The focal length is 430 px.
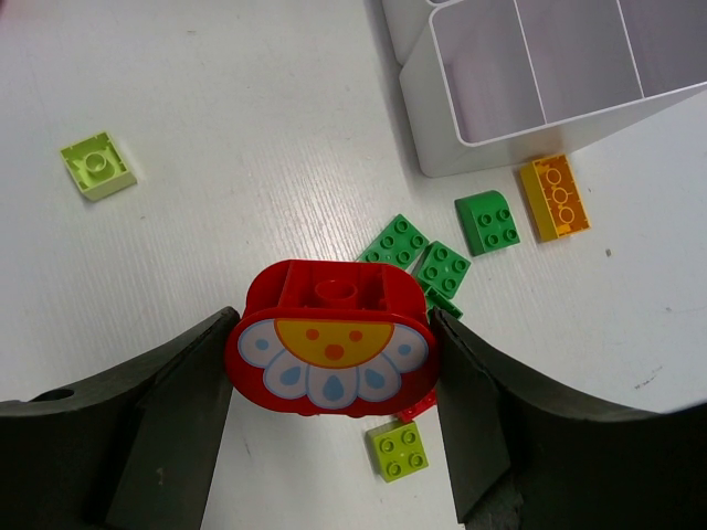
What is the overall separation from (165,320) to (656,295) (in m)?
0.40

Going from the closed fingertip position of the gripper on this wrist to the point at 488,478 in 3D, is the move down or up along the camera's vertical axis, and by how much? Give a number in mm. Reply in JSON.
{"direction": "down", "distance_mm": 24}

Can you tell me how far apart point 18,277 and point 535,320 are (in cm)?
36.8

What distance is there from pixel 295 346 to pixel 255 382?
0.056 feet

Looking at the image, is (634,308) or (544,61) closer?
(544,61)

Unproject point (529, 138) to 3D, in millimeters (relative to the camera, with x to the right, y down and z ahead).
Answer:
(114, -86, 278)

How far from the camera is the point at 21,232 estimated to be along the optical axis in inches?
10.94

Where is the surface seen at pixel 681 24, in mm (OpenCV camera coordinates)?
(202, -152, 265)

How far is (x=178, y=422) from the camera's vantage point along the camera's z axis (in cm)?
9.5

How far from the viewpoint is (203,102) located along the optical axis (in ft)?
1.03

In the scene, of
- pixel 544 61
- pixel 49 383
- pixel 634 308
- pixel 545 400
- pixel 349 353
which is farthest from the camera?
pixel 634 308

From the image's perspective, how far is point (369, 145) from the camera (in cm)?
33.4

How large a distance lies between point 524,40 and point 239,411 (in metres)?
0.30

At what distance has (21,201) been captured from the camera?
280mm

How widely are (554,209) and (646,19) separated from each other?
0.446 ft

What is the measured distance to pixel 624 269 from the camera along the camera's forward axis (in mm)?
366

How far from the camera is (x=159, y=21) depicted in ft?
1.03

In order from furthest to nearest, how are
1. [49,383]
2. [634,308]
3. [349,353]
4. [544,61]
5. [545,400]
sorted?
[634,308]
[544,61]
[49,383]
[349,353]
[545,400]

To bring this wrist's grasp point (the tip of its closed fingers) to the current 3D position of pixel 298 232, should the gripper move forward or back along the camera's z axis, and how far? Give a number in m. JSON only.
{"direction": "forward", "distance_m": 0.165}

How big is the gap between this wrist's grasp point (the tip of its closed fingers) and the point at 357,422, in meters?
0.18

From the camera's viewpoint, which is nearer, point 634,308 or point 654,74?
point 654,74

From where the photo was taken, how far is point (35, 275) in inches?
10.89

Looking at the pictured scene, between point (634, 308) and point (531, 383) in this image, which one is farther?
point (634, 308)

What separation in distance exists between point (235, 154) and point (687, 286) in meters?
0.40

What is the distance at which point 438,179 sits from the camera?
0.34m

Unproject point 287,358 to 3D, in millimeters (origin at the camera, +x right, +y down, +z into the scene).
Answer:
(-19, 24, 122)

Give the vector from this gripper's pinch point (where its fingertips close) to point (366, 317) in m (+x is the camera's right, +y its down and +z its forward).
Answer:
(0.010, -0.004, -0.031)
